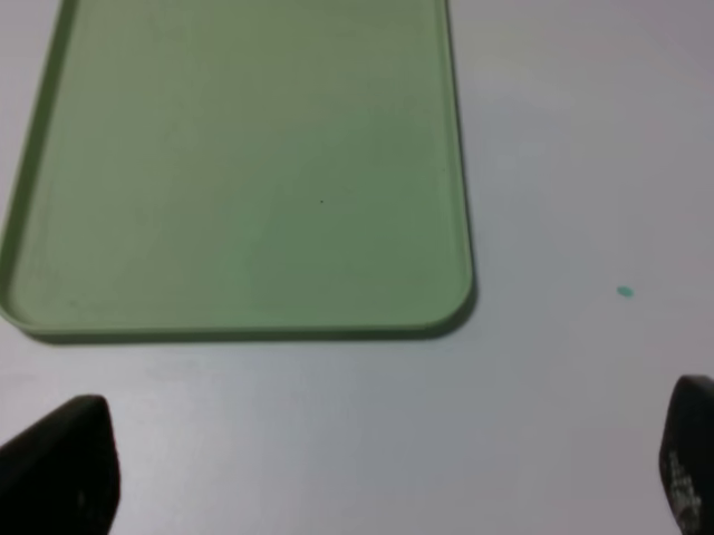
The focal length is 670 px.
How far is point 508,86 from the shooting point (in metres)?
0.44

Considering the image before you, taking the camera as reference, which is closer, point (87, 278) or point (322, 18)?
point (87, 278)

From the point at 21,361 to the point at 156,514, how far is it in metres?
0.11

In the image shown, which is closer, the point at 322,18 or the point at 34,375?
the point at 34,375

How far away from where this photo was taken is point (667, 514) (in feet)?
1.06

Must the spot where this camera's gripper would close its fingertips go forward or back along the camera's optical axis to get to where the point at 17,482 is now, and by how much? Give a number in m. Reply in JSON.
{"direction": "back", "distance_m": 0.029}

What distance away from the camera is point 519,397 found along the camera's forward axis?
345 mm

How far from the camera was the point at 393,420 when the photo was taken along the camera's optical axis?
0.34 m

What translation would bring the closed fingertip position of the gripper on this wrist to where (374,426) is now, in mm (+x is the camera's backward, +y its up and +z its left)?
(-212, -46, -2)

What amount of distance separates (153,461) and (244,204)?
0.490ft

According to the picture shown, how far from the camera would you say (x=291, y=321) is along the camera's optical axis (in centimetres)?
35.9

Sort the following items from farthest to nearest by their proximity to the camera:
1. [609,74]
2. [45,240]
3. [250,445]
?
[609,74], [45,240], [250,445]

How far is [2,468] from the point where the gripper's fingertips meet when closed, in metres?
0.06

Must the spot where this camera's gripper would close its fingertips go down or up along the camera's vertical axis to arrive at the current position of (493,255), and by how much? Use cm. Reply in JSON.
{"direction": "up", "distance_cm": 3.9}

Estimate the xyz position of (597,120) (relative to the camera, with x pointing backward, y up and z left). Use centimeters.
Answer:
(-43.0, 9.6, -14.8)

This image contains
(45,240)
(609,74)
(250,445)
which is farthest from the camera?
(609,74)

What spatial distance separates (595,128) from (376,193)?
0.15 meters

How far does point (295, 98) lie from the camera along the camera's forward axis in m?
0.43

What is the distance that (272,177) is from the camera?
0.40m

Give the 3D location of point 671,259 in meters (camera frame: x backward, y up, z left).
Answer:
(-0.386, 0.007, -0.175)

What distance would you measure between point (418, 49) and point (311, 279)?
0.602ft

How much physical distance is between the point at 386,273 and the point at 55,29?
272 mm

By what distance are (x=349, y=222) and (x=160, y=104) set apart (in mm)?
145

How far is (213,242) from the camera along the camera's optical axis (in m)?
0.38

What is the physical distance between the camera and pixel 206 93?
42.8 centimetres

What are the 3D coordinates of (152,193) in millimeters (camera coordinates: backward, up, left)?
(-393, 46, 122)

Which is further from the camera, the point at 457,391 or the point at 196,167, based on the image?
the point at 196,167
